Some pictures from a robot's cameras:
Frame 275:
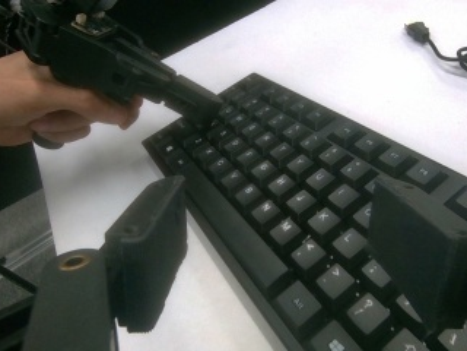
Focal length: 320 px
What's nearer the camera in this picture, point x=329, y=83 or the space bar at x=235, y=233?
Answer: space bar at x=235, y=233
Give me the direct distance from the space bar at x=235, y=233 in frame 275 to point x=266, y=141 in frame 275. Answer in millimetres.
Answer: 75
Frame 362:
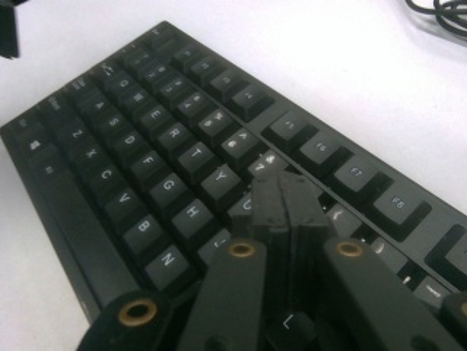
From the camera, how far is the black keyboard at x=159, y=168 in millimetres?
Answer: 148
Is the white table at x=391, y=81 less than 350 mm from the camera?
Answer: yes
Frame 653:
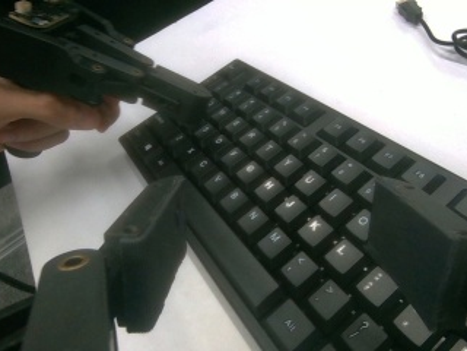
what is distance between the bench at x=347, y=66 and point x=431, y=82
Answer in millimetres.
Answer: 67
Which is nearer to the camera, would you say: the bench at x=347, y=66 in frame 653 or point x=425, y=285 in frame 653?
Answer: point x=425, y=285 in frame 653
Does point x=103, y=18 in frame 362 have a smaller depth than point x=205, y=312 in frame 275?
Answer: no
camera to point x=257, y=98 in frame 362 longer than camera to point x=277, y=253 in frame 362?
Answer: yes
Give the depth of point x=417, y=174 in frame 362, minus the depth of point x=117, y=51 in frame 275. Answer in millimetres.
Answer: -71
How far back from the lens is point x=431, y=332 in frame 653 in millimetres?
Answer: 117
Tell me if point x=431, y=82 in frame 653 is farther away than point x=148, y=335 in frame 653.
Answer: yes
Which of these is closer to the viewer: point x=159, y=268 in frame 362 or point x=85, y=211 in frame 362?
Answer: point x=159, y=268 in frame 362
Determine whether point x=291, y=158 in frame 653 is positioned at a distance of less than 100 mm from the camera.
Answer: no
